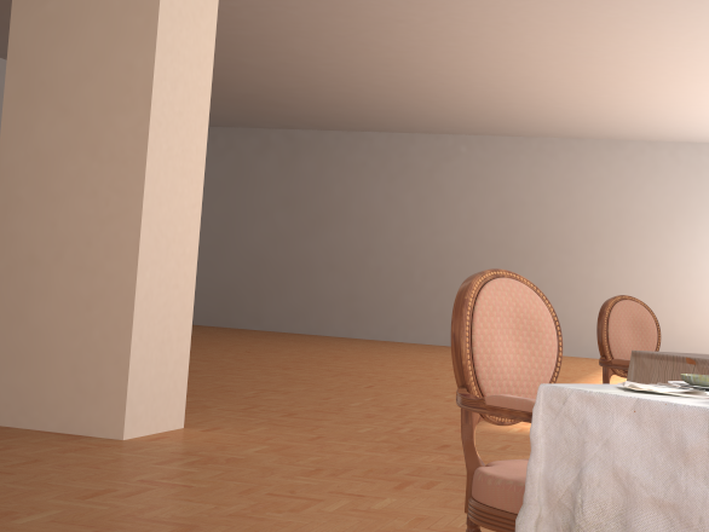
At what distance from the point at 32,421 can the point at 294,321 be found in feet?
50.2

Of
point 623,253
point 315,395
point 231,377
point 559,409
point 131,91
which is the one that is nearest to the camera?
point 559,409

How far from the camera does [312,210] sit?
829 inches

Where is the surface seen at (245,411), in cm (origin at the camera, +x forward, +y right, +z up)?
(725, -73, -97)

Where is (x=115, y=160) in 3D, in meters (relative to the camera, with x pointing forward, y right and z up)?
(5.71, -1.25, 0.55)

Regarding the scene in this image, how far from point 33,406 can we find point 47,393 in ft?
0.36

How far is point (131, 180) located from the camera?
5.68 metres

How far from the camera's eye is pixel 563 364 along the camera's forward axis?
641 inches

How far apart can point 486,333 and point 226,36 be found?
11688mm

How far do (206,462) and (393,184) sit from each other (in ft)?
51.7

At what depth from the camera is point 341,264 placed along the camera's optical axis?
20827mm

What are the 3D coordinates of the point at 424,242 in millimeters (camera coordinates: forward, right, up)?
(20311, 1324, 448)

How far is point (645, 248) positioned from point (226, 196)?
326 inches

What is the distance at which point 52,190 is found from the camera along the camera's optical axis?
5826 millimetres

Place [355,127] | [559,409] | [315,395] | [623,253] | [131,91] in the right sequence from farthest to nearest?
[355,127] > [623,253] > [315,395] > [131,91] > [559,409]

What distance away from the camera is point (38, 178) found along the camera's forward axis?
5858 millimetres

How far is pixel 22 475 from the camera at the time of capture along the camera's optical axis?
176 inches

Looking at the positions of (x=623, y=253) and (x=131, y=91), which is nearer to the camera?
(x=131, y=91)

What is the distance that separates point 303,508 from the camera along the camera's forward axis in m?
4.15

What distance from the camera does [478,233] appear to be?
1998 cm

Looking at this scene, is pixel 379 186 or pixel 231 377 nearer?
pixel 231 377

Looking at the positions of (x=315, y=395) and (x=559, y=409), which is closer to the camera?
(x=559, y=409)

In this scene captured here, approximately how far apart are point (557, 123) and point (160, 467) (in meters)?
14.3
